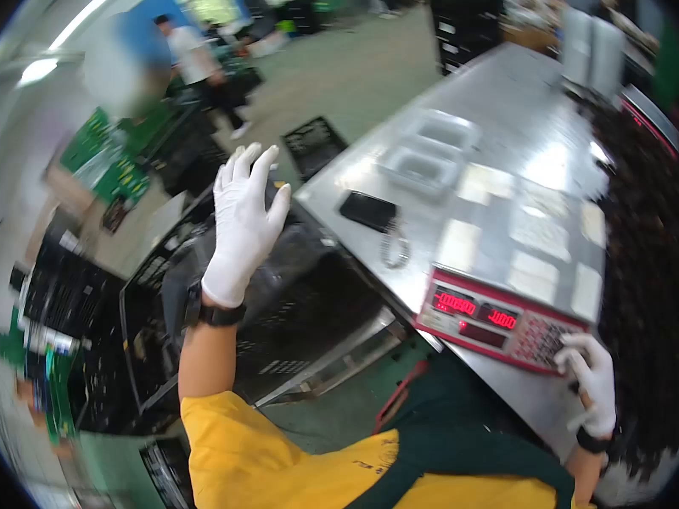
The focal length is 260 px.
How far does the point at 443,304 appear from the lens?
0.383 metres

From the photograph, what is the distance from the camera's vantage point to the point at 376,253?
520 millimetres

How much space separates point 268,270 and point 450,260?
1.290 feet

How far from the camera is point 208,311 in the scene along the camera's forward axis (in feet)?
0.866

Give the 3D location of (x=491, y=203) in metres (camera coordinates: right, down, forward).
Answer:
(0.249, -0.083, 0.370)

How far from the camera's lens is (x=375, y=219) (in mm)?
553

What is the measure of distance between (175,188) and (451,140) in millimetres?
1753

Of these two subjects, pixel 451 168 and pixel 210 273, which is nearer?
pixel 210 273

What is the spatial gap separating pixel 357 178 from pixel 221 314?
0.461m

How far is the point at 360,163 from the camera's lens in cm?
62.5

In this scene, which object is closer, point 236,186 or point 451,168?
point 236,186

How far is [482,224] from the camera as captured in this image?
36.2 centimetres

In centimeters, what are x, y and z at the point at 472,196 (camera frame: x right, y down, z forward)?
(22.1, -9.6, 38.6)

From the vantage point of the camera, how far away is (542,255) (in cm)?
30.4

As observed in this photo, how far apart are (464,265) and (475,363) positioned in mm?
171

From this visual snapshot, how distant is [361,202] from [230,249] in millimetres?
369

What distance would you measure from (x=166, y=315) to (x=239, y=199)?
15.7cm

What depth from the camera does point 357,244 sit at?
542mm

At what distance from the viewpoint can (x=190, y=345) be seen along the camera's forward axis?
0.875 ft

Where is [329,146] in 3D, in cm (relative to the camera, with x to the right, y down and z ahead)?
(-7.8, -85.5, 195.3)
